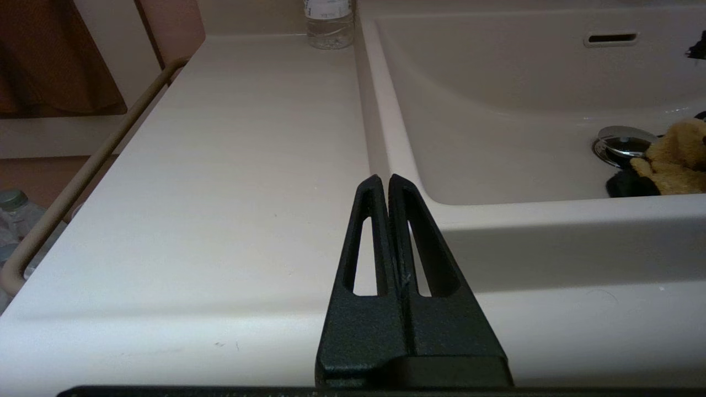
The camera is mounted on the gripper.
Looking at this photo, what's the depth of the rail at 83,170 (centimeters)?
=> Around 32.9 cm.
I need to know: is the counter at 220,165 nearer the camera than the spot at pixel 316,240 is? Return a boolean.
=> false
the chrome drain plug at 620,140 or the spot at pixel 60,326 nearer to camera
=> Looks like the spot at pixel 60,326.
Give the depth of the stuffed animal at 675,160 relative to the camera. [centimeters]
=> Close to 32.6 cm.
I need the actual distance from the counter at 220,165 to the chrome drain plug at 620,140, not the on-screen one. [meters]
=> I'd say 0.431 m.
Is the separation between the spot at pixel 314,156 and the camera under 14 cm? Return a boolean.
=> false
